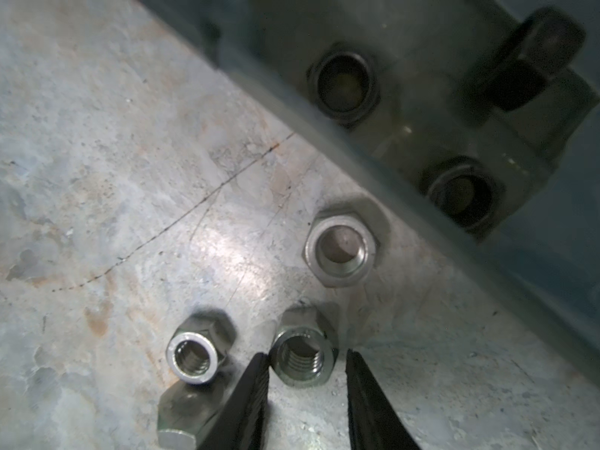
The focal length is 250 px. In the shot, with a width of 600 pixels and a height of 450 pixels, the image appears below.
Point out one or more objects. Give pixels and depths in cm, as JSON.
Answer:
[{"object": "silver nut", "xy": [302, 366], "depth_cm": 9.8}]

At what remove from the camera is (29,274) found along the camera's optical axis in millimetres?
114

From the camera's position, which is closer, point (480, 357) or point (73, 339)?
point (480, 357)

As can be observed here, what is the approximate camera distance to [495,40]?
0.077 metres

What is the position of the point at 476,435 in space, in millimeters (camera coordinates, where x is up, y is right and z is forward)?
(-80, 72, 102)

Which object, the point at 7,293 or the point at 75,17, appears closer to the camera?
the point at 75,17

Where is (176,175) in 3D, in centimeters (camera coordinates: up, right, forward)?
(1.8, -4.8, 9.9)

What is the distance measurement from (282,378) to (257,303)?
0.090ft

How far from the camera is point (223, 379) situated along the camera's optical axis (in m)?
0.109

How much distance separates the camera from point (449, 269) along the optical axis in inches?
3.64

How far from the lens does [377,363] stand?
102mm

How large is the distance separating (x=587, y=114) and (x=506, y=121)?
0.87 inches

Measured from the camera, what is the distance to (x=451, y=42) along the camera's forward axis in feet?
0.259

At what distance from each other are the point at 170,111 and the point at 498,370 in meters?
0.155

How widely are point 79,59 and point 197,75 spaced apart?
0.046 meters

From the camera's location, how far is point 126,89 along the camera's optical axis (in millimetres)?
96

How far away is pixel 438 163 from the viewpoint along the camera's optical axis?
0.085 metres
